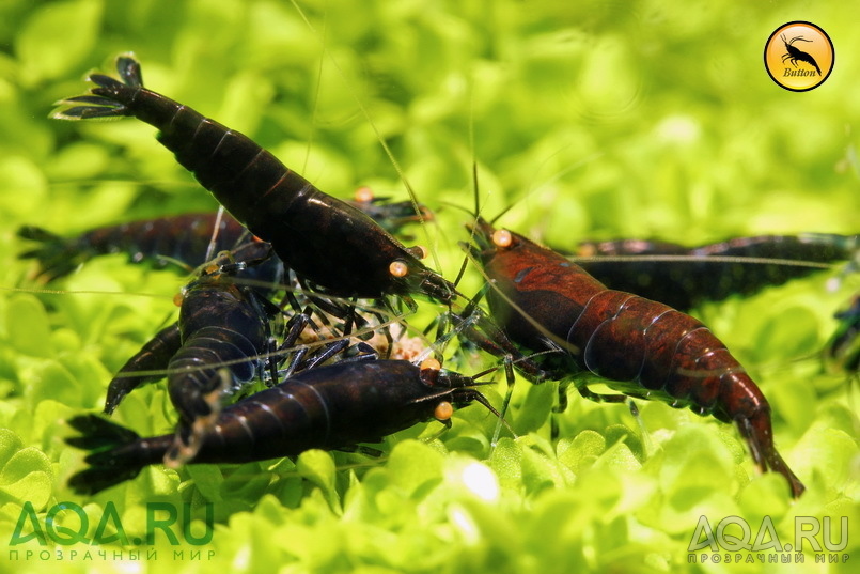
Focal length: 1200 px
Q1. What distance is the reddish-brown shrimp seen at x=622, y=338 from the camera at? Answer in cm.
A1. 7.0

